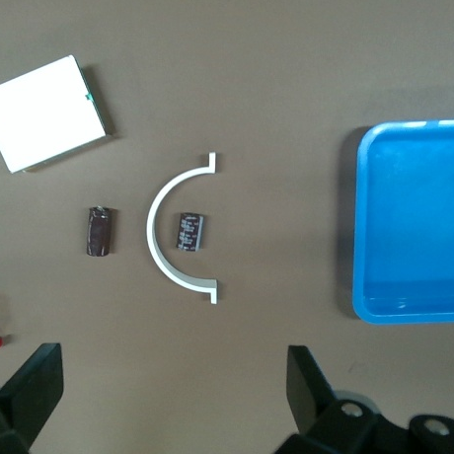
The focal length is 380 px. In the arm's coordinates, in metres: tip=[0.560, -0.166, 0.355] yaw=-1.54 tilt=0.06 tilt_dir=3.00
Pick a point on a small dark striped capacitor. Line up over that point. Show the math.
Small dark striped capacitor: pixel (189, 232)
Going straight down, the gripper lands at: (193, 232)
Error right in the image ≈ -0.005 m
Error up in the image ≈ -0.001 m
Image right, in the arm's axes = (cos(yaw), sin(yaw)) = (cos(-1.54), sin(-1.54)) = (0.031, -1.000)
Image up, in the arm's axes = (-sin(yaw), cos(yaw)) = (1.000, 0.031)
Move = error right × image right + error up × image up = -0.005 × (0.031, -1.000) + (-0.001) × (1.000, 0.031) = (-0.001, 0.005) m
Target = tip + move = (0.560, -0.166) + (-0.001, 0.005) = (0.559, -0.161) m
Length of the move = √((-0.001)² + 0.005²) = 0.005 m
Lined up before moving (within 0.02 m)? 0.005 < 0.02, so yes
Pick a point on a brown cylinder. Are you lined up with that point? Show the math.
Brown cylinder: pixel (98, 232)
Going straight down, the gripper lands at: (193, 232)
Error right in the image ≈ -0.124 m
Error up in the image ≈ 0.001 m
Image right, in the arm's axes = (cos(yaw), sin(yaw)) = (cos(-1.54), sin(-1.54)) = (0.031, -1.000)
Image up, in the arm's axes = (-sin(yaw), cos(yaw)) = (1.000, 0.031)
Move = error right × image right + error up × image up = -0.124 × (0.031, -1.000) + 0.001 × (1.000, 0.031) = (-0.003, 0.124) m
Target = tip + move = (0.560, -0.166) + (-0.003, 0.124) = (0.557, -0.042) m
Length of the move = √((-0.003)² + 0.124²) = 0.124 m
Lined up (within 0.02 m)? 0.124 ≥ 0.02, so no
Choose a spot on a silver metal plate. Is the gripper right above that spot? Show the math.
Silver metal plate: pixel (42, 113)
Going straight down, the gripper lands at: (193, 232)
Error right in the image ≈ -0.178 m
Error up in the image ≈ 0.149 m
Image right, in the arm's axes = (cos(yaw), sin(yaw)) = (cos(-1.54), sin(-1.54)) = (0.031, -1.000)
Image up, in the arm's axes = (-sin(yaw), cos(yaw)) = (1.000, 0.031)
Move = error right × image right + error up × image up = -0.178 × (0.031, -1.000) + 0.149 × (1.000, 0.031) = (0.143, 0.183) m
Target = tip + move = (0.560, -0.166) + (0.143, 0.183) = (0.703, 0.017) m
Length of the move = √(0.143² + 0.183²) = 0.232 m
Lined up (within 0.02 m)? 0.232 ≥ 0.02, so no
